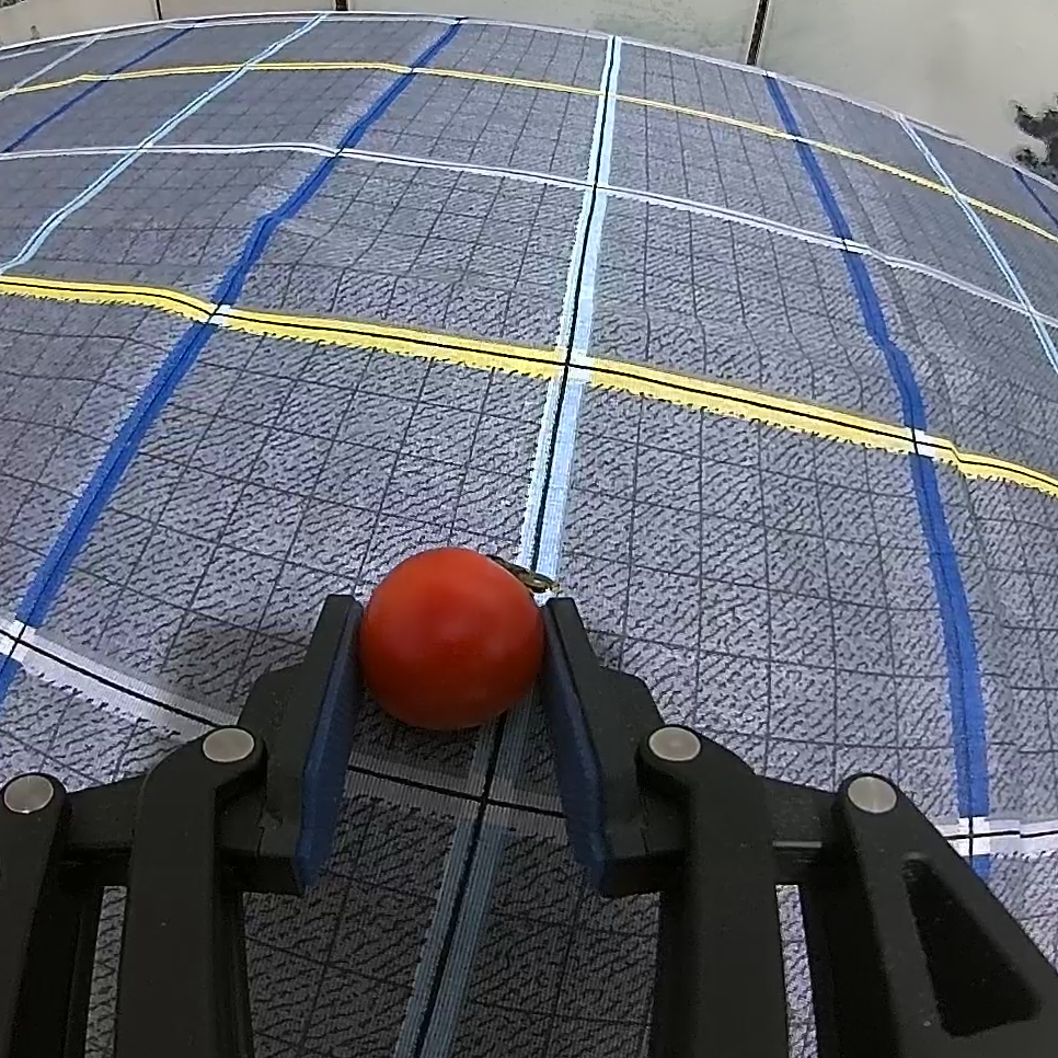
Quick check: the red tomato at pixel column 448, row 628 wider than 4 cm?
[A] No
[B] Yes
[A] No
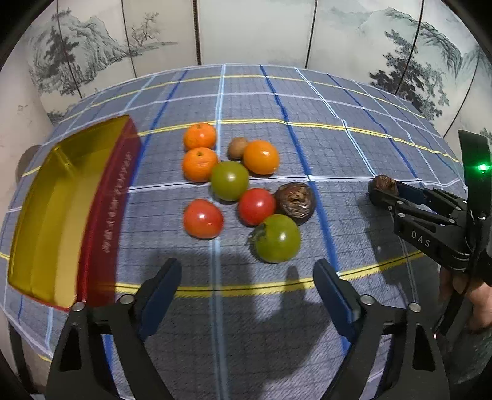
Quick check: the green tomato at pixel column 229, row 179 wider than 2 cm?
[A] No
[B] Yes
[B] Yes
